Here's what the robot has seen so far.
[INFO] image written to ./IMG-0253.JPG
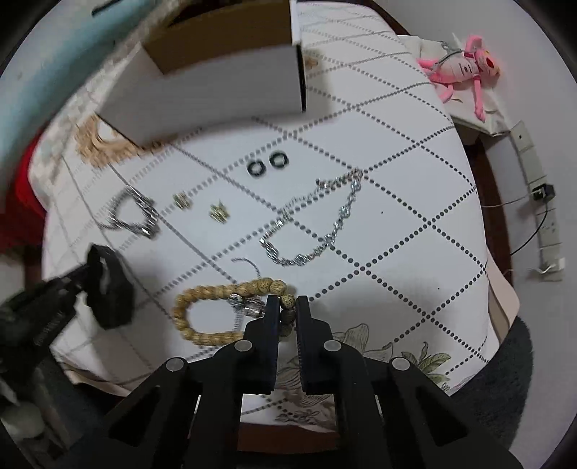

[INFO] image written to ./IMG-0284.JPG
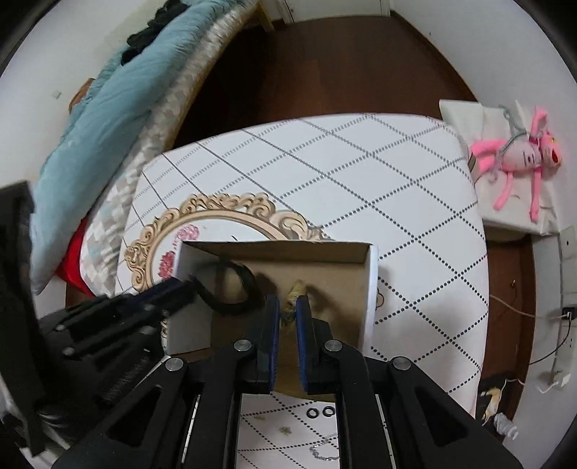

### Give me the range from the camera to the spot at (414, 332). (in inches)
~7.1 inches

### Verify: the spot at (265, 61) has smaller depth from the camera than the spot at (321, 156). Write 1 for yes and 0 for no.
0

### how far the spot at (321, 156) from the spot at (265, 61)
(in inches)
~51.8 inches

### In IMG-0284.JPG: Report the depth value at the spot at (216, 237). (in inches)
~10.7 inches

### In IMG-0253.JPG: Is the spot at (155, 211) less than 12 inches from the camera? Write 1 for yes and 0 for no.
1

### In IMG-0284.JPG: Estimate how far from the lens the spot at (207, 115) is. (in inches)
~40.2 inches

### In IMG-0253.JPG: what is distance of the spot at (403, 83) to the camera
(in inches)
~6.3 inches

